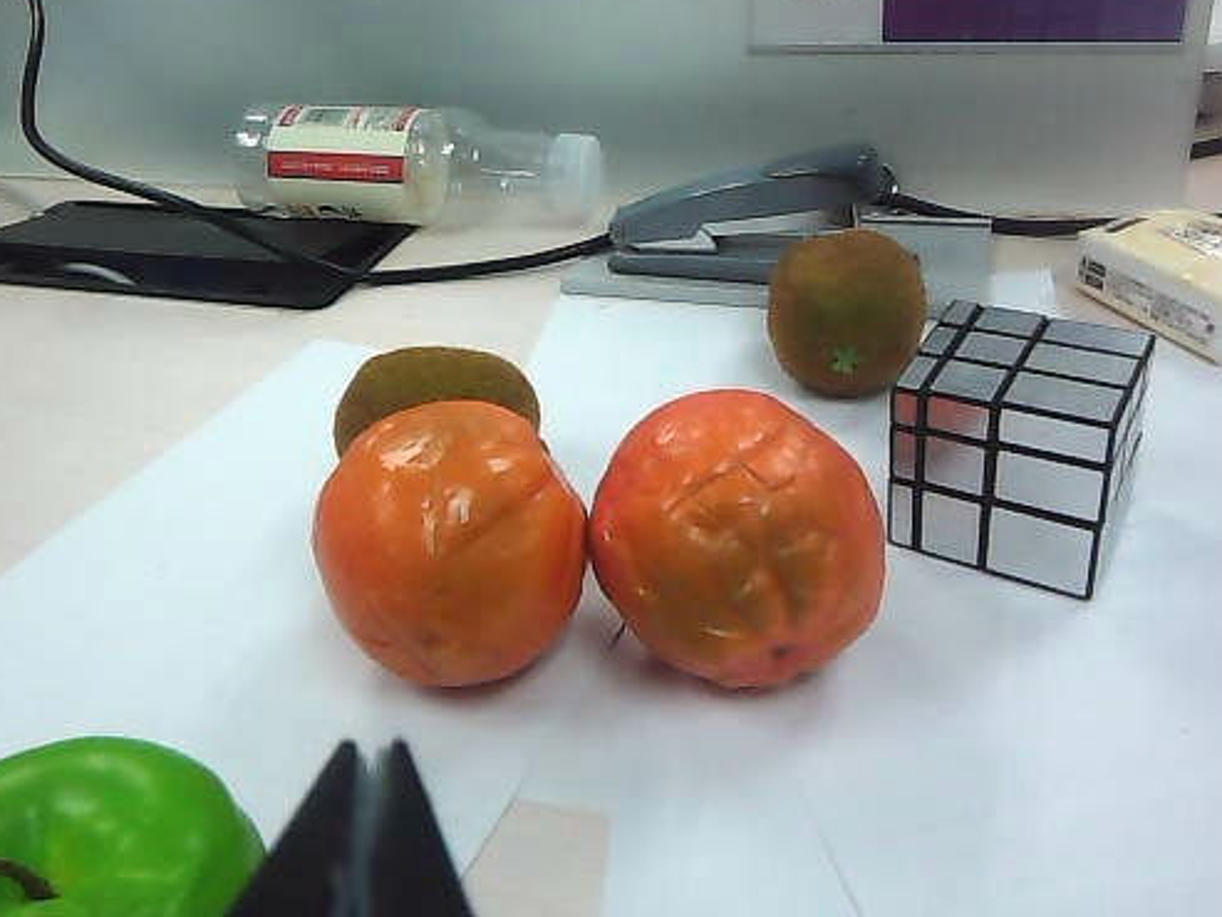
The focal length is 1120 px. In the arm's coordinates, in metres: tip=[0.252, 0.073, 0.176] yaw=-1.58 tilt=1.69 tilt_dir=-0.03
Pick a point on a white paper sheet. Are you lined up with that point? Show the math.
White paper sheet: at (1057, 717)
Going straight down, the gripper lands: below the image
Error right in the image ~ 0.132 m
Error up in the image ~ 0.147 m
Image right, in the arm's axes = (cos(yaw), sin(yaw)) = (cos(-1.58), sin(-1.58)) = (-0.009, -1.000)
Image up, in the arm's axes = (-sin(yaw), cos(yaw)) = (1.000, -0.009)
Move = error right * image right + error up * image up = 0.132 * (-0.009, -1.000) + 0.147 * (1.000, -0.009) = (0.146, -0.133) m
New position = tip + move = (0.252, 0.073) + (0.146, -0.133) = (0.398, -0.060) m
Distance to move = sqrt(0.146**2 + (-0.133)**2) = 0.197 m
Lined up (within 0.02 m)? 0.197 >= 0.02, so no
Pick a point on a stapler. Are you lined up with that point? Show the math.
Stapler: at (759, 206)
Going straight down, the gripper lands: below the image
Error right in the image ~ 0.112 m
Error up in the image ~ 0.403 m
Image right, in the arm's axes = (cos(yaw), sin(yaw)) = (cos(-1.58), sin(-1.58)) = (-0.009, -1.000)
Image up, in the arm's axes = (-sin(yaw), cos(yaw)) = (1.000, -0.009)
Move = error right * image right + error up * image up = 0.112 * (-0.009, -1.000) + 0.403 * (1.000, -0.009) = (0.402, -0.116) m
New position = tip + move = (0.252, 0.073) + (0.402, -0.116) = (0.654, -0.043) m
Distance to move = sqrt(0.402**2 + (-0.116)**2) = 0.418 m
Lined up (within 0.02 m)? 0.418 >= 0.02, so no
